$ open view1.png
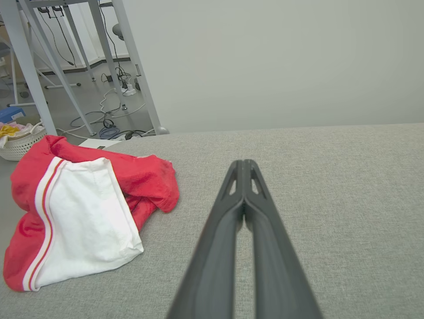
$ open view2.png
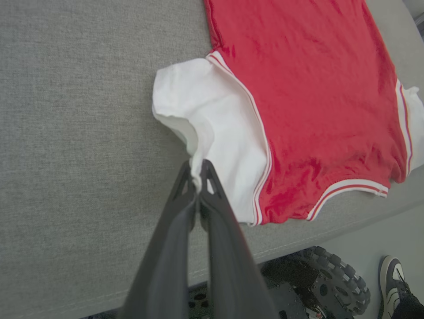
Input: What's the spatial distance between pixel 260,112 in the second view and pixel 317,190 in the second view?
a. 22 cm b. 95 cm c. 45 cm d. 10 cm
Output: d. 10 cm
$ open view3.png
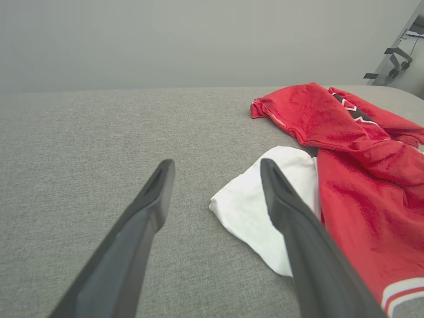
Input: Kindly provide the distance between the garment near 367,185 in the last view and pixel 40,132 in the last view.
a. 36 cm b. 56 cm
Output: a. 36 cm
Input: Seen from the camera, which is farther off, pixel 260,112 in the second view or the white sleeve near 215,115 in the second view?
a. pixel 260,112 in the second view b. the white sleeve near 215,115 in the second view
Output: a. pixel 260,112 in the second view
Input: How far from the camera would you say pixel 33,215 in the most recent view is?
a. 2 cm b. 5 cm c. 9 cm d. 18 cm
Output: d. 18 cm
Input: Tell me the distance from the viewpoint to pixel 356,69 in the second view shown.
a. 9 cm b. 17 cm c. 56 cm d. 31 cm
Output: d. 31 cm
